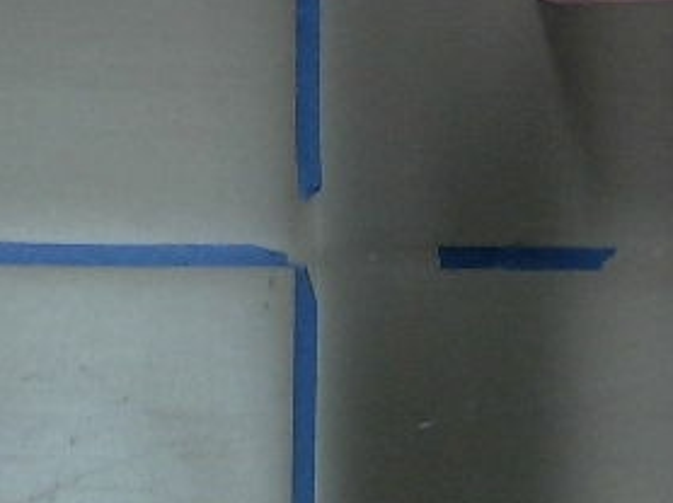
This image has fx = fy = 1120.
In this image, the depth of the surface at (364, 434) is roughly 48.7 cm.
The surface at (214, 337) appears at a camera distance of 48.1 cm.
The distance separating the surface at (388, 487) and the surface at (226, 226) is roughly 13.4 cm.
